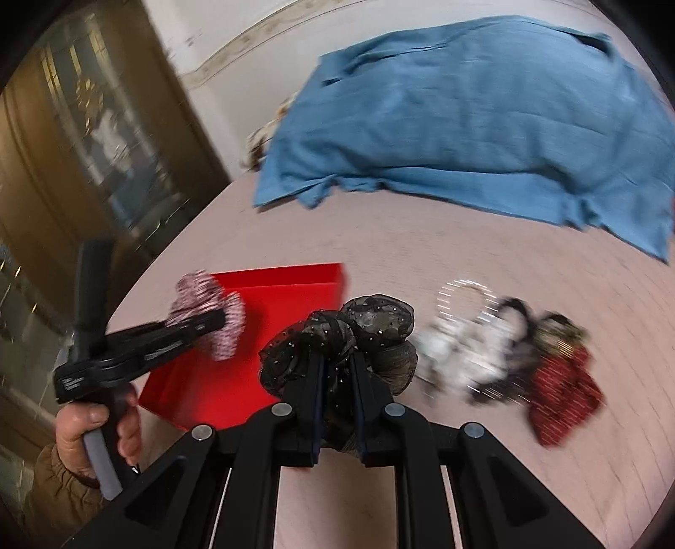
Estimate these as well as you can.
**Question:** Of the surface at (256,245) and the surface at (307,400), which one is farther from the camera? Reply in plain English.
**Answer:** The farther one is the surface at (256,245).

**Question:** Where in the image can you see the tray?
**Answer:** (287,296)

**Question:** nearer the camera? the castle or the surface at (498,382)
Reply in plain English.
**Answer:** There isn't a castle in this view.

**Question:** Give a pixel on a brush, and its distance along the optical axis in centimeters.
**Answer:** I don't see any brush in this image.

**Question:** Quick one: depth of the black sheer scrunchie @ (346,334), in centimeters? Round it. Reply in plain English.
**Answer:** Maybe 12 centimeters.

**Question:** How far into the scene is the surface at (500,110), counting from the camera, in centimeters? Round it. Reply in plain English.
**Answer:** Its depth is about 27 centimeters.

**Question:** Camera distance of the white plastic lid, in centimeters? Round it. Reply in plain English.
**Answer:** This photo doesn't show any white plastic lid.

